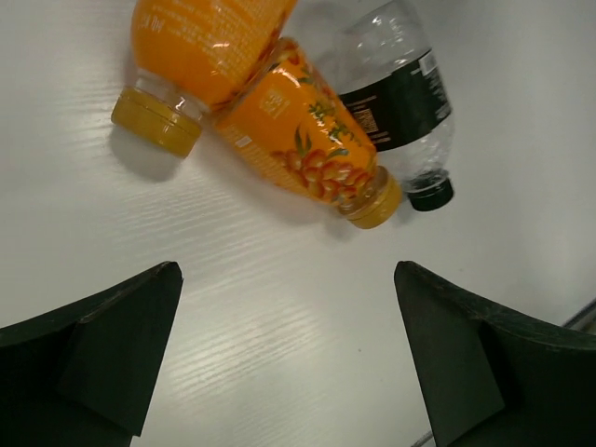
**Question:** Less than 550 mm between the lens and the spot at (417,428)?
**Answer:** yep

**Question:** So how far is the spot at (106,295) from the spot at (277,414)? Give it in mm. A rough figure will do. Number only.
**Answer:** 163

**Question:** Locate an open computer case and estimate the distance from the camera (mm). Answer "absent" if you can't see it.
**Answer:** absent

